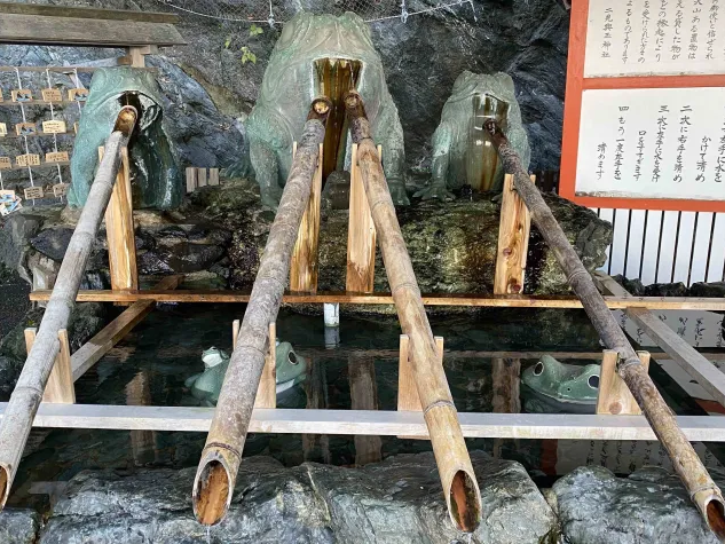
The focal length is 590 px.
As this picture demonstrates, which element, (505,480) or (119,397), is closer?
(505,480)

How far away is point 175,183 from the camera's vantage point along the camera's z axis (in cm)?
526

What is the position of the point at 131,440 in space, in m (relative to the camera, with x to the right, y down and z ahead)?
(-1.25, 0.91, 3.16)

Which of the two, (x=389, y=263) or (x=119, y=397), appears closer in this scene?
(x=389, y=263)

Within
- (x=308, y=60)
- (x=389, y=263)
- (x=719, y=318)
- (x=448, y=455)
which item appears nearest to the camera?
(x=448, y=455)

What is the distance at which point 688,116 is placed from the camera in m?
5.75

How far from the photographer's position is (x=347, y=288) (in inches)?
166

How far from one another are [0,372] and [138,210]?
200cm

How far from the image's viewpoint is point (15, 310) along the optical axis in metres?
9.36

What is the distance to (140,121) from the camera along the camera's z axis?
478 cm

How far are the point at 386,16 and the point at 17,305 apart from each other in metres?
7.64

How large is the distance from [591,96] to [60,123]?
23.8ft

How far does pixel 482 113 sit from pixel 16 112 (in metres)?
9.33

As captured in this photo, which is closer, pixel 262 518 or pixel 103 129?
pixel 262 518

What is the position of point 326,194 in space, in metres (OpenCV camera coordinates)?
(-0.32, -0.70, 5.32)

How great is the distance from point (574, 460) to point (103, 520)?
2245 mm

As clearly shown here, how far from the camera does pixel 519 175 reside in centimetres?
405

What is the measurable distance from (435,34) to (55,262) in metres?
7.27

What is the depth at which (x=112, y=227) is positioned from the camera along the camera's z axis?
4114 millimetres

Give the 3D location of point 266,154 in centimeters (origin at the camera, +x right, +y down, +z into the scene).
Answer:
(-80, -98, 487)

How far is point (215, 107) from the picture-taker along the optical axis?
10858mm

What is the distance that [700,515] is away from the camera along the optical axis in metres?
2.26

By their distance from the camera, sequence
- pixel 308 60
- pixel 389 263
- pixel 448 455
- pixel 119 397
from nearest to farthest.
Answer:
pixel 448 455 → pixel 389 263 → pixel 119 397 → pixel 308 60
